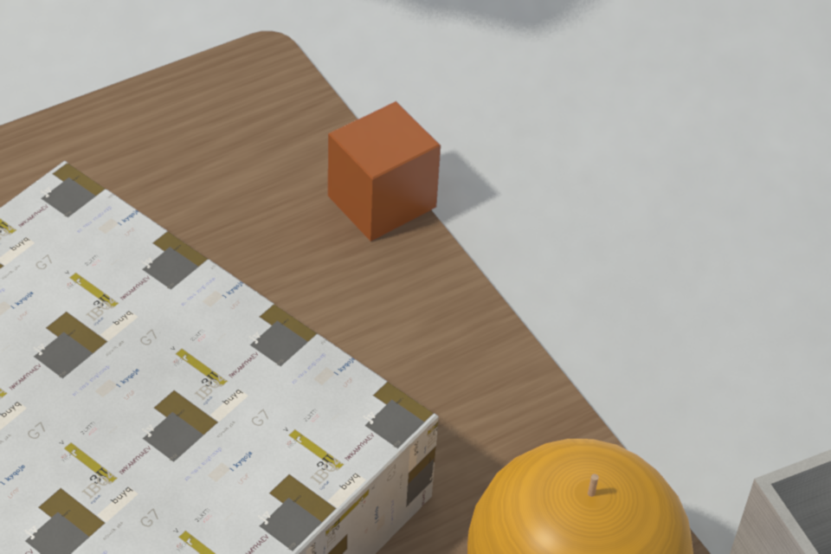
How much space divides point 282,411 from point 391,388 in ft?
0.138

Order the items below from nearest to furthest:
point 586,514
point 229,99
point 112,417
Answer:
1. point 586,514
2. point 112,417
3. point 229,99

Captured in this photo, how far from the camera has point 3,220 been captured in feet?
2.365

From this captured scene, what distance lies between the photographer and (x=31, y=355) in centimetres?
67.8

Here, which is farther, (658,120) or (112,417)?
(658,120)

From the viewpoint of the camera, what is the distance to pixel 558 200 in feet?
2.688

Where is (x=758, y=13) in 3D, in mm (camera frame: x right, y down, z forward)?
(173, -133, 909)

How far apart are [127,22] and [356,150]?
176mm

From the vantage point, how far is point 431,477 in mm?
697

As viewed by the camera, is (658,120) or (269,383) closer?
(269,383)

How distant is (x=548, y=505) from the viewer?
0.622 metres

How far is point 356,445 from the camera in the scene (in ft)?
2.155

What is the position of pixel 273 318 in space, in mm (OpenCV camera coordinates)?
(-55, 16, 694)

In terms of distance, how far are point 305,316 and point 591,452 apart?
173 mm

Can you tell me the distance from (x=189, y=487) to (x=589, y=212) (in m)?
0.258

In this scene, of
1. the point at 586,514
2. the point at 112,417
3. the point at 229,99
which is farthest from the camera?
the point at 229,99

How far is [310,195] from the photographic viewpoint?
81.2cm

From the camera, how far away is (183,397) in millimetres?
668

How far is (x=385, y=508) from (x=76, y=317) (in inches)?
5.50

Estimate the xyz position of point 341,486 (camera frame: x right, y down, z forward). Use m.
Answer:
(-0.027, 0.075, 0.645)

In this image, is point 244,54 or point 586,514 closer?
point 586,514

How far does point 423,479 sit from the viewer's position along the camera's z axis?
691mm

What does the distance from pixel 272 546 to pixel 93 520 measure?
0.064m
